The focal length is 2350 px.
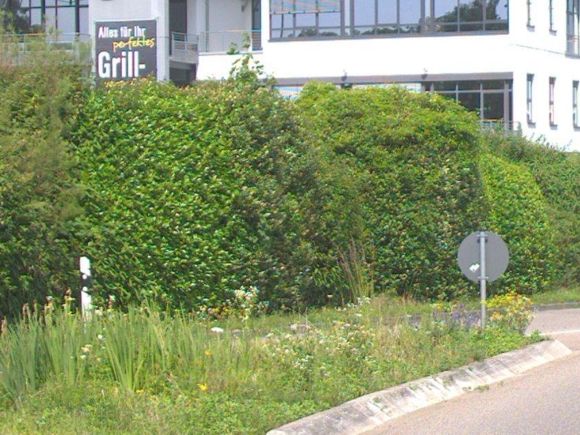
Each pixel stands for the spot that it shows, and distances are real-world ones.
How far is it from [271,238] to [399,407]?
1788 cm

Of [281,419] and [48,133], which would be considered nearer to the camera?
[281,419]

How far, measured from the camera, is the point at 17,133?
96.4 feet

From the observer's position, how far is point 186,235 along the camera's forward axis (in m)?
33.3

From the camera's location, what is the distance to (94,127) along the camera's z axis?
32797mm

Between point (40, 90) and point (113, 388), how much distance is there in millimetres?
16401

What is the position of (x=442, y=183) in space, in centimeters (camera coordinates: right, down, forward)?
(273, -61, 4195)

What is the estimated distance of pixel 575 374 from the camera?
859 inches

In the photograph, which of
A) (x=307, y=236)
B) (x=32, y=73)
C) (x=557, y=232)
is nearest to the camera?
(x=32, y=73)

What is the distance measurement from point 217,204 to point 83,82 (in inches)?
158

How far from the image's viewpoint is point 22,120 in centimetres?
3141

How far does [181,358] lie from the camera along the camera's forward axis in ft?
58.0

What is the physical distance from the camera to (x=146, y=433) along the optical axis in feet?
51.8

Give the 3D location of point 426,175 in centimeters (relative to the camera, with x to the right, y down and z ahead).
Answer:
(243, -75, 4172)

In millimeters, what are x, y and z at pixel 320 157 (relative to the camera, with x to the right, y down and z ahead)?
(473, -941, 37210)

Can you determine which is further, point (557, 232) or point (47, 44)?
point (557, 232)

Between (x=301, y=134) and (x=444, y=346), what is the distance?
1521cm

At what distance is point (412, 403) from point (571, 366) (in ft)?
17.7

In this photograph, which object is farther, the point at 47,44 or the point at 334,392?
the point at 47,44

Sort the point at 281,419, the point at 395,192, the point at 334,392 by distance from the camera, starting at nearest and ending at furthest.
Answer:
the point at 281,419 → the point at 334,392 → the point at 395,192

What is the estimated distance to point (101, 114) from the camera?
32.7 metres

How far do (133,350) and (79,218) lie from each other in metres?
13.7

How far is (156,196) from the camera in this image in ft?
108
